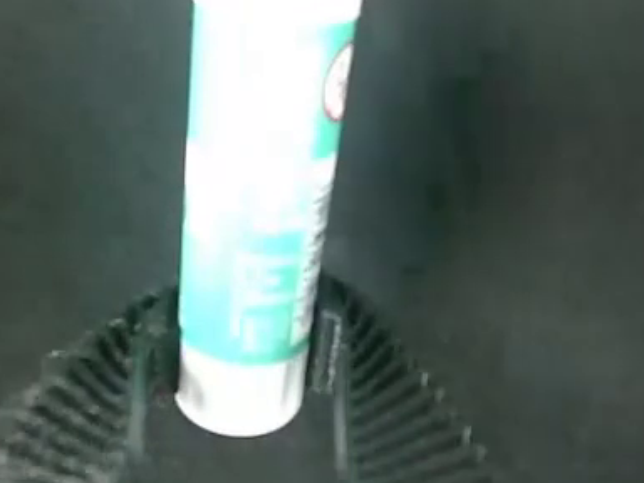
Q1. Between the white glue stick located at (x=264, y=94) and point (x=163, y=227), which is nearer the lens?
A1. the white glue stick located at (x=264, y=94)

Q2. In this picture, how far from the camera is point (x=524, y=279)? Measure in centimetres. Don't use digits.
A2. seventeen centimetres

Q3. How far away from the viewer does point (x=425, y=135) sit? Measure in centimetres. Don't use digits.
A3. seventeen centimetres

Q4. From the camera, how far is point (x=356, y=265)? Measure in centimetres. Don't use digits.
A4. eighteen centimetres

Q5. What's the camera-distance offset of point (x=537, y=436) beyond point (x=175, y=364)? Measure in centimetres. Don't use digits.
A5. six centimetres

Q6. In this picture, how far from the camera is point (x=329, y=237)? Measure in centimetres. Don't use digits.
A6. eighteen centimetres

